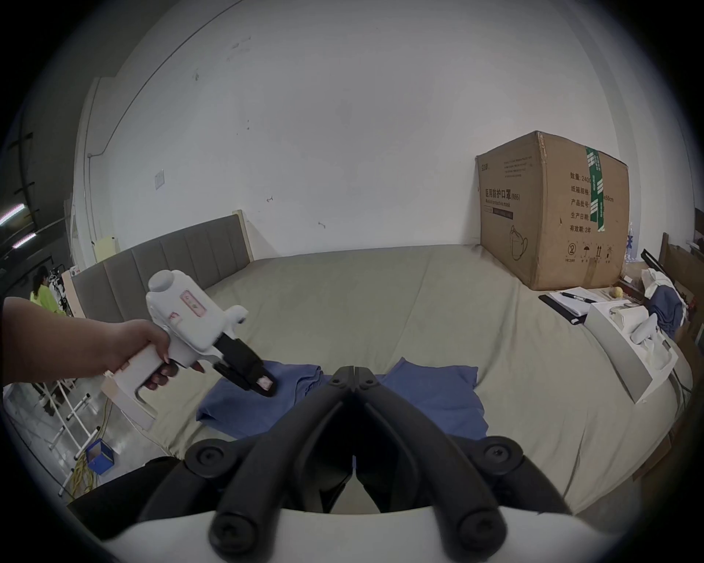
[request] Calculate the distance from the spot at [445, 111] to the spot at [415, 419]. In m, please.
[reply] 1.311 metres
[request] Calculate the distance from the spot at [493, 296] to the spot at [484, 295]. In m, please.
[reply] 0.026 metres
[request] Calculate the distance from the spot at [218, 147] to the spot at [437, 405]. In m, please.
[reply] 1.835 metres
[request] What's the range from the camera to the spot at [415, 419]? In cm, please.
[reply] 6.1 centimetres
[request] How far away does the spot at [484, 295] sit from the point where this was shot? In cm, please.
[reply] 52.9 centimetres
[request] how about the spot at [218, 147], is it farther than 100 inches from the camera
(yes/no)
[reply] No
